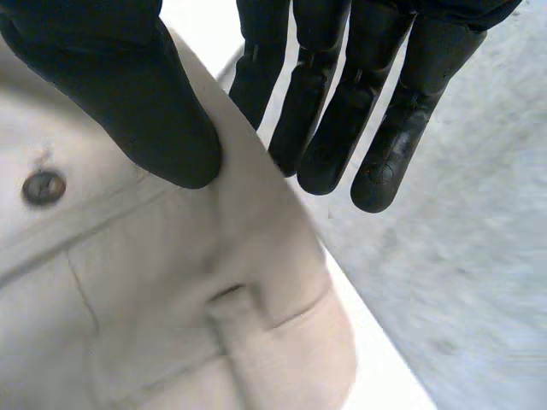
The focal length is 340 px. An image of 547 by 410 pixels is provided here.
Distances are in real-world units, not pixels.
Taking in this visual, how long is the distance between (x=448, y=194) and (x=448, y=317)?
0.652 feet

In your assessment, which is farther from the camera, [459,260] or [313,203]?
[313,203]

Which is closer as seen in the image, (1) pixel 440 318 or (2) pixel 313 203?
(1) pixel 440 318

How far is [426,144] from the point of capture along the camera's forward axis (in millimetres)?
584

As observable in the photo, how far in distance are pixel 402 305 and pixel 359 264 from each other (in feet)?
0.331

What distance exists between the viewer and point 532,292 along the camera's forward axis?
1.569 ft

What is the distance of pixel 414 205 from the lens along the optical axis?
0.582 meters

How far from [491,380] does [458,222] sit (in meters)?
0.237

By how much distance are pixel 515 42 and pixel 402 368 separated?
0.548 meters

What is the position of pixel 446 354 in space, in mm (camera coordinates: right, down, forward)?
(279, 242, 529)

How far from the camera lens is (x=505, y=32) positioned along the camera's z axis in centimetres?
53.3

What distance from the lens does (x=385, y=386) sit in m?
0.459

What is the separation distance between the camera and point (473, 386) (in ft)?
1.652

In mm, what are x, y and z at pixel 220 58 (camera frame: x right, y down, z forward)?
(-124, -361, 841)

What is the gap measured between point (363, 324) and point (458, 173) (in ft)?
0.956

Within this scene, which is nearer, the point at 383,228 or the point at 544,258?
the point at 544,258

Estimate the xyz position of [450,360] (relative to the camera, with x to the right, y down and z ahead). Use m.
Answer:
(0.284, 0.250, 0.525)

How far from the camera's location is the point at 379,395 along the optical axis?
0.428 m

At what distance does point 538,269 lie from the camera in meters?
0.477

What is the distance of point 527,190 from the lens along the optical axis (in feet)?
1.623

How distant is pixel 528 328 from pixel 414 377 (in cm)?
18.4
